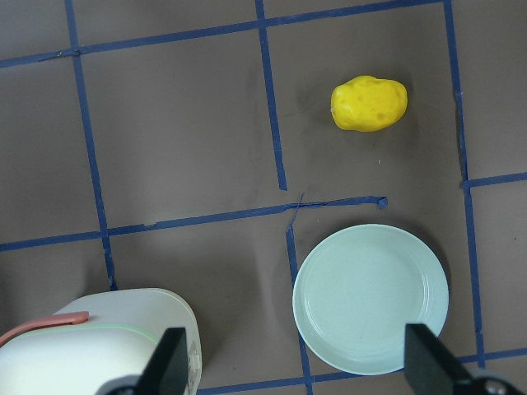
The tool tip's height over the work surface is 34 cm.
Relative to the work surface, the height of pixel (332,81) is 0 cm.
